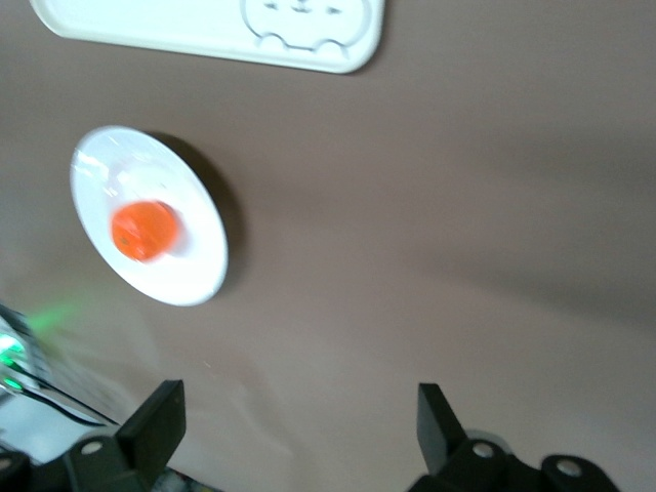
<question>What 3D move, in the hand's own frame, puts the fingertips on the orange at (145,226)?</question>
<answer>19.4 cm left, 5.1 cm up, 28.8 cm forward</answer>
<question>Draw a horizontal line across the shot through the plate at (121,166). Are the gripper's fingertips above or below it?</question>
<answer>below</answer>
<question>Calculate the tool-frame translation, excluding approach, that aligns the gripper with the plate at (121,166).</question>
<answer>23.3 cm left, 12.0 cm up</answer>
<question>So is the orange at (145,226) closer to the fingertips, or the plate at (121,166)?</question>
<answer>orange</answer>
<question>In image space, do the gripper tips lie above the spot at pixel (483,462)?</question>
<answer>yes</answer>
